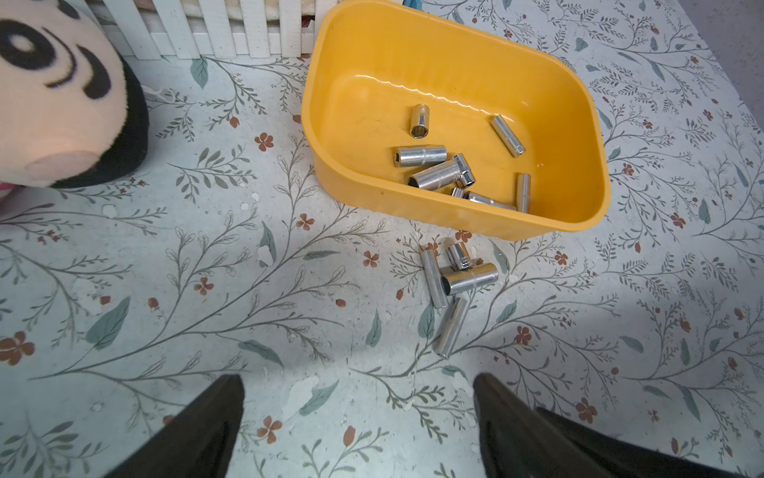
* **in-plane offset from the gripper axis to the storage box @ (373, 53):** right: 0.8 centimeters, up: 11.8 centimeters
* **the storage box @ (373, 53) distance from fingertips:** 26.9 centimeters
